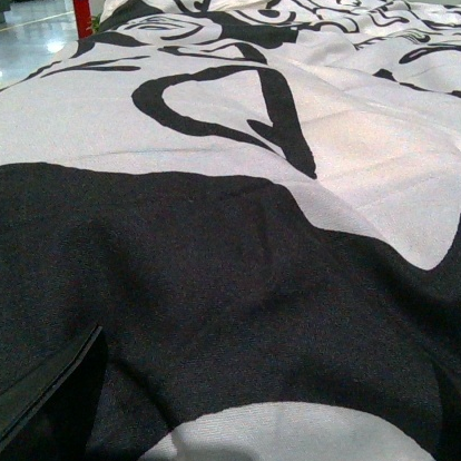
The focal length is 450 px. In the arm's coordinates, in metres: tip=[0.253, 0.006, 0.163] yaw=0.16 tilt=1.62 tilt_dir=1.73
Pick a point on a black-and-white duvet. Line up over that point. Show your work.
Black-and-white duvet: pixel (332, 145)
Where the gripper would land: (276, 401)
Offset right in the image ≈ 0.033 m
Offset up in the image ≈ 0.120 m
Image right, in the arm's axes = (cos(yaw), sin(yaw)) = (cos(0.16), sin(0.16)) = (0.987, 0.159)
Image up, in the arm's axes = (-sin(yaw), cos(yaw)) = (-0.159, 0.987)
Move = offset right × image right + offset up × image up = 0.033 × (0.987, 0.159) + 0.120 × (-0.159, 0.987) = (0.013, 0.124) m
Goal = tip + move = (0.253, 0.006) + (0.013, 0.124) = (0.266, 0.130) m
Length of the move = √(0.013² + 0.124²) = 0.125 m
Lined up before the move (within 0.02 m)? 0.125 ≥ 0.02, so no
